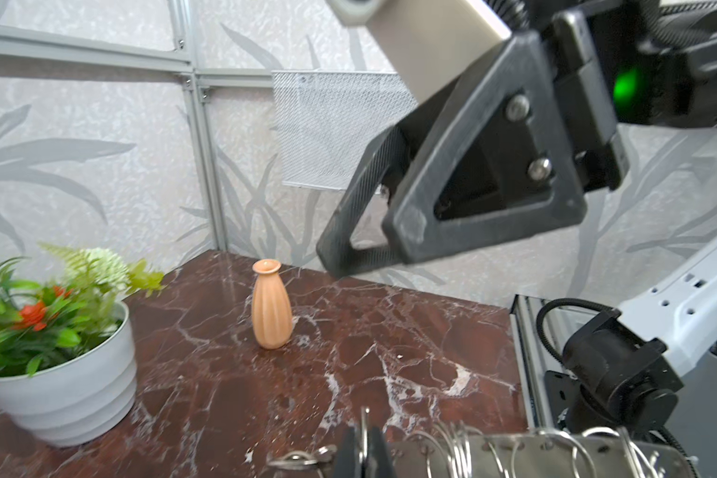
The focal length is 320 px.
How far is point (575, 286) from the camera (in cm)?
62.1
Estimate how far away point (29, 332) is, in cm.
29.4
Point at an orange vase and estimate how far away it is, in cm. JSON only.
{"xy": [272, 313], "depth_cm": 46.7}
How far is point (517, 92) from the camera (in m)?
0.108
